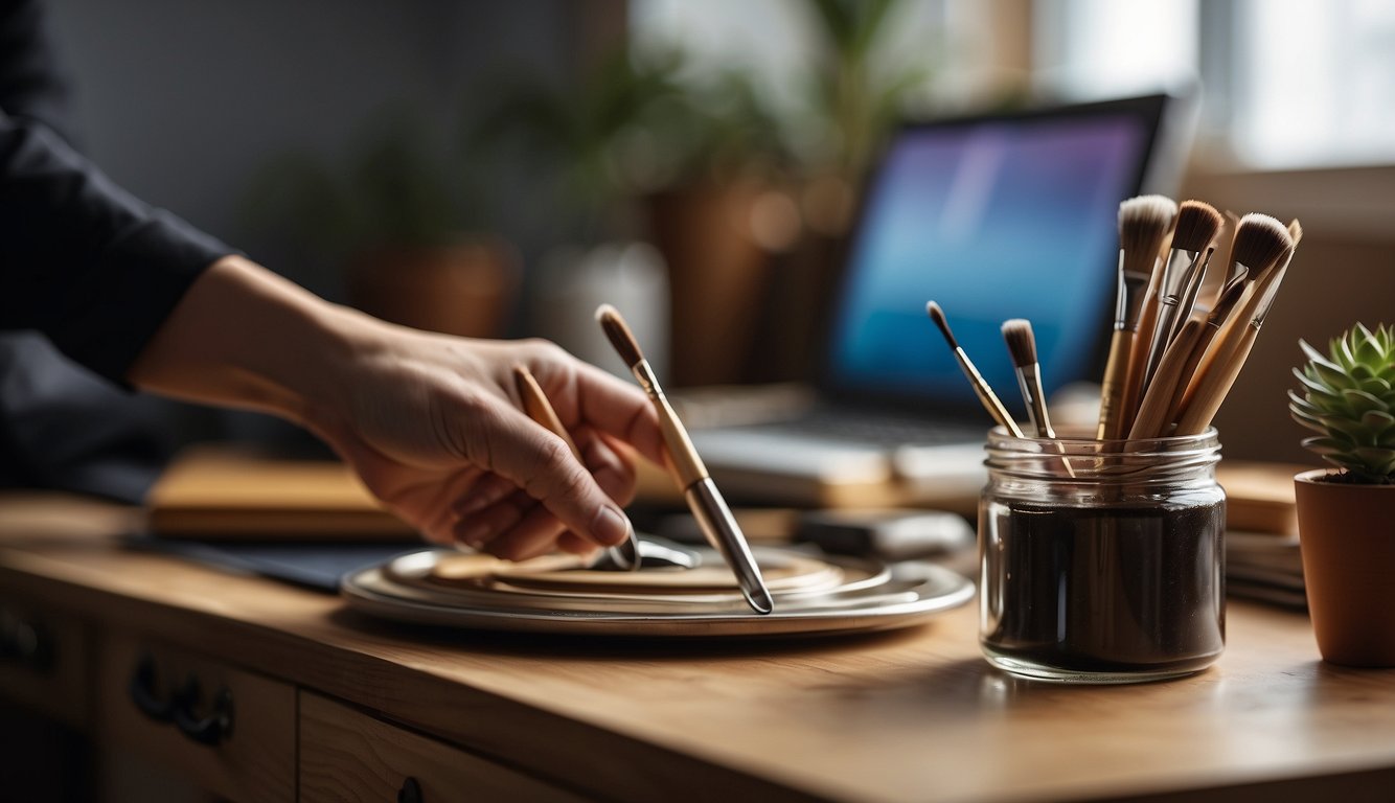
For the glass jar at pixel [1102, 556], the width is 9.1 cm.
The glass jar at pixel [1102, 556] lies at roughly 82.9 cm from the camera.
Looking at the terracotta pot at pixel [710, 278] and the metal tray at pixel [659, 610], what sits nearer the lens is the metal tray.
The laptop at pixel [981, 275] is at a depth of 133.0 cm.
